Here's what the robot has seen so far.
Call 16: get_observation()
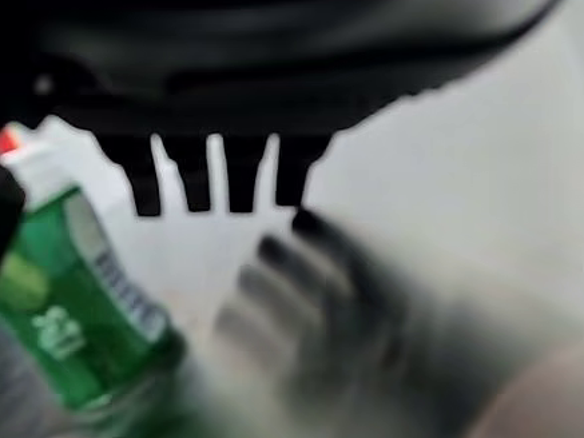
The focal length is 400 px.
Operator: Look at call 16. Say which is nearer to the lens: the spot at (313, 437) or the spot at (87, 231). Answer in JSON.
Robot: {"answer": "spot at (313, 437)"}
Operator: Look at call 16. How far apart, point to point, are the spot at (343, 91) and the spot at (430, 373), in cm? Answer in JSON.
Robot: {"answer_cm": 9.0}
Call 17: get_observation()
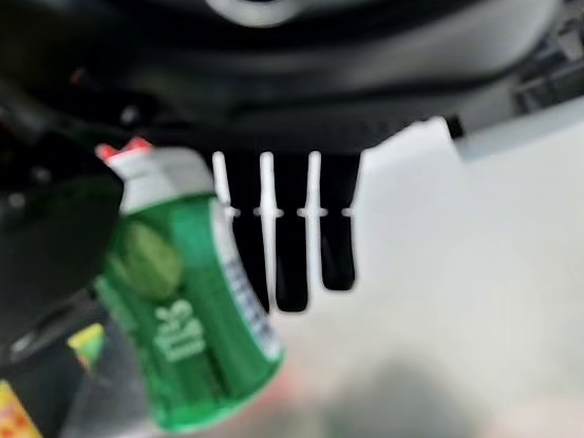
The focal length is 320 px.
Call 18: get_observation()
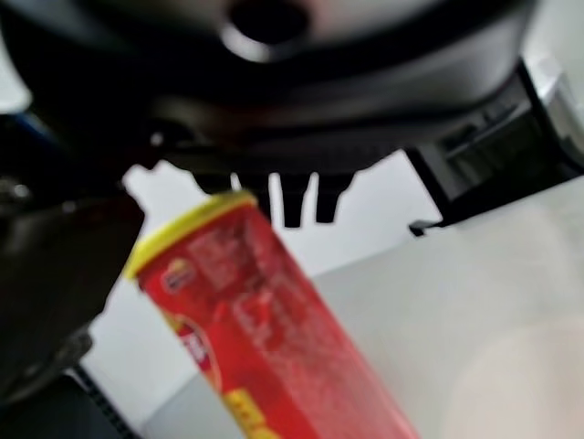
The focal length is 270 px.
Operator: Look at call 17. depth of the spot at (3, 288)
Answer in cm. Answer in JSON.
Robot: {"answer_cm": 7.9}
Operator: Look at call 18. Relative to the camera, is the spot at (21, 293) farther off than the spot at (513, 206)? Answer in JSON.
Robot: {"answer": false}
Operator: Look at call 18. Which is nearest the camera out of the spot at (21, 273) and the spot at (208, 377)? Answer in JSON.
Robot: {"answer": "spot at (21, 273)"}
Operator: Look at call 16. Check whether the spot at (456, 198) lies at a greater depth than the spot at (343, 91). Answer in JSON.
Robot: {"answer": true}
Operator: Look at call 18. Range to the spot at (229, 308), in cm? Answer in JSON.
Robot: {"answer_cm": 14.1}
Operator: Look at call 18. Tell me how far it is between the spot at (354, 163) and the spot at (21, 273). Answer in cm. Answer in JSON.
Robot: {"answer_cm": 9.4}
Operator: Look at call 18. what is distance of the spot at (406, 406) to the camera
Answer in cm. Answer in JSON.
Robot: {"answer_cm": 22.7}
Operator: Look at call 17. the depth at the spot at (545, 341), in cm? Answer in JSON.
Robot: {"answer_cm": 7.8}
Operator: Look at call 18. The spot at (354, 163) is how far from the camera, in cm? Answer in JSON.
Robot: {"answer_cm": 7.9}
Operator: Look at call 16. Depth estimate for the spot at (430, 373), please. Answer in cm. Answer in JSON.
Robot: {"answer_cm": 12.1}
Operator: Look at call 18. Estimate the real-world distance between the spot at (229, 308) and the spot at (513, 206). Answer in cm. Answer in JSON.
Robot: {"answer_cm": 41.9}
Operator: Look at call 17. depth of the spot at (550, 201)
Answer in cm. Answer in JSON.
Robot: {"answer_cm": 15.2}
